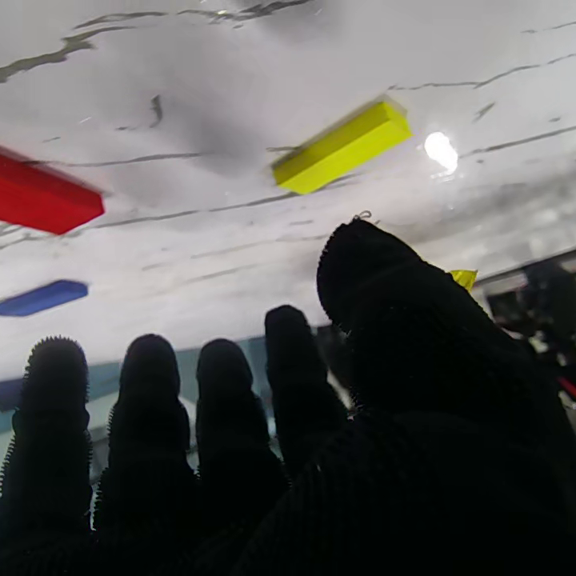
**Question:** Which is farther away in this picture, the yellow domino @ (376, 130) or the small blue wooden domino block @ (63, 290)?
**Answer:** the small blue wooden domino block

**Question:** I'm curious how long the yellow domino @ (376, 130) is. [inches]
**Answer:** 1.8 in

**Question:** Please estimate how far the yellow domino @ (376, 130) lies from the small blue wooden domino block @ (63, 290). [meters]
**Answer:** 0.163 m

